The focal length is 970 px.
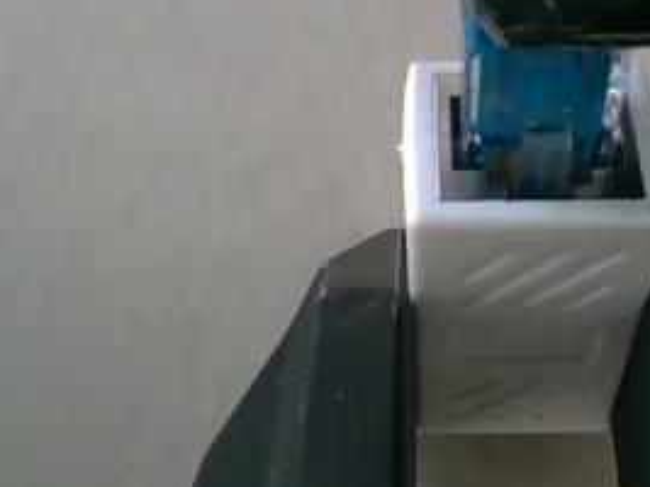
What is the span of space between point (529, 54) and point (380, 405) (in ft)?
0.088

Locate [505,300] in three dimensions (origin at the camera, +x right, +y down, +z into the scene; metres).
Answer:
(0.015, 0.005, 0.078)

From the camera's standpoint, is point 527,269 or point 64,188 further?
point 64,188

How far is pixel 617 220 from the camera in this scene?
2.81 inches

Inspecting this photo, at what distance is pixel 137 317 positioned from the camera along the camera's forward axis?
102 mm

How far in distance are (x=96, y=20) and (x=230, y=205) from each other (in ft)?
0.096

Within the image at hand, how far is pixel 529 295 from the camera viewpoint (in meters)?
0.077

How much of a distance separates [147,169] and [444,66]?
41mm

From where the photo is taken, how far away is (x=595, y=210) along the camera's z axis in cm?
7.2

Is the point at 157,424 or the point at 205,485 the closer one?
the point at 205,485

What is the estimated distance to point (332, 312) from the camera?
77mm

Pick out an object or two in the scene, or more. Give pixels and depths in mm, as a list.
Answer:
- white coupler (536, 286): 76 mm

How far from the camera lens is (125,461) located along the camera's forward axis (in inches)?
3.81

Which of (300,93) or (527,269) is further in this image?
(300,93)

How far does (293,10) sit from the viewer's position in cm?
11.6

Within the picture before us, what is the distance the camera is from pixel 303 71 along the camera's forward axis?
11.3 cm

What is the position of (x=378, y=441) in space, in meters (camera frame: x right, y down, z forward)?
(0.004, 0.013, 0.065)

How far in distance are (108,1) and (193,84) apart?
16 mm
